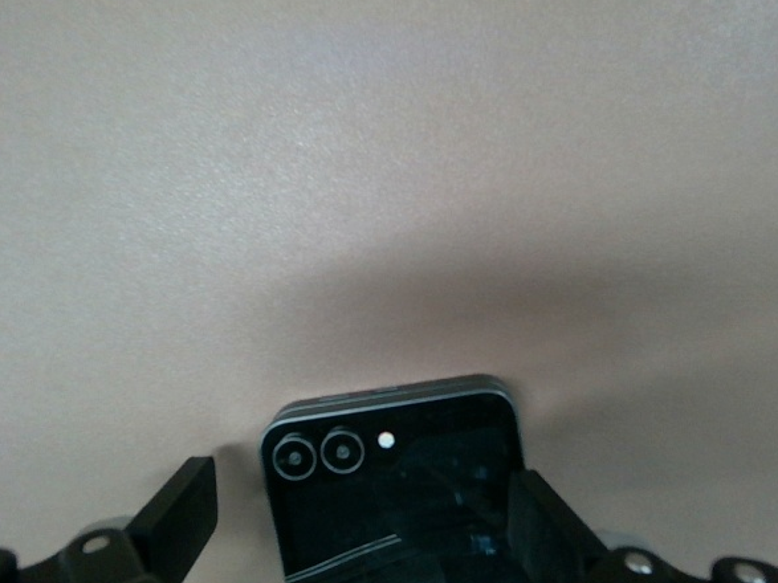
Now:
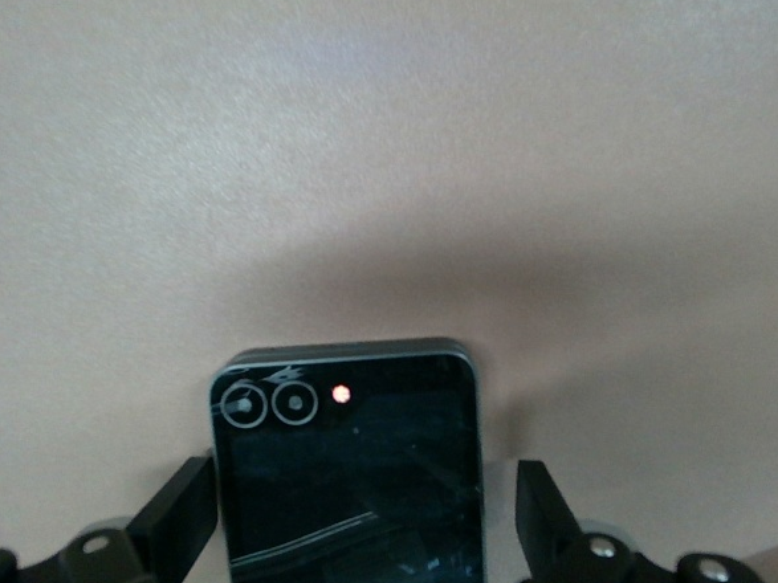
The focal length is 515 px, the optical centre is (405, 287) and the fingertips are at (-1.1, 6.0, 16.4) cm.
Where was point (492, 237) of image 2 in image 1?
[520, 260]
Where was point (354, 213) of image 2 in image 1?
[379, 234]
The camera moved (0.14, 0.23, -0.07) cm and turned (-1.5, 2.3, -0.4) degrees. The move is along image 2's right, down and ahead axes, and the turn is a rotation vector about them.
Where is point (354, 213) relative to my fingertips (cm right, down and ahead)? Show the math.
Match in image 1: (379, 234)
Lens distortion: small
Without the rotation = (379, 234) rotated by (1.5, -2.3, 0.4) degrees = (359, 220)
Shift in y = 220 - 213 = 7 px, too small to triangulate
Estimated depth ≈ 14.5 cm
Right of the camera = (x - centre x) * depth / focal length = (354 - 405) * 14.5 / 515 = -1.4 cm
Down from the camera = (y - centre y) * depth / focal length = (213 - 287) * 14.5 / 515 = -2.1 cm
From the fingertips = (right, down, depth) - fingertips = (-1.4, -2.1, 14.5) - (-1.1, 6.0, 16.4) = (-0.3, -8.1, -1.9) cm
Between the fingers? no
